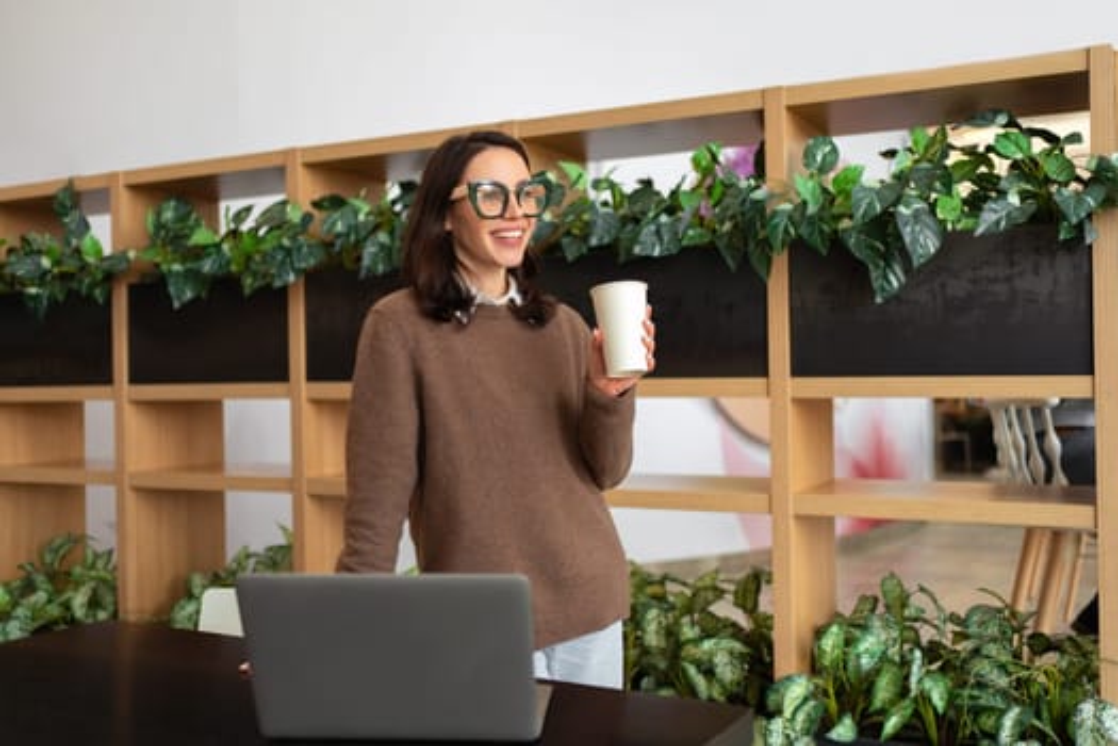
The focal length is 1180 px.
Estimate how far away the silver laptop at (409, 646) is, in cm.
103.2
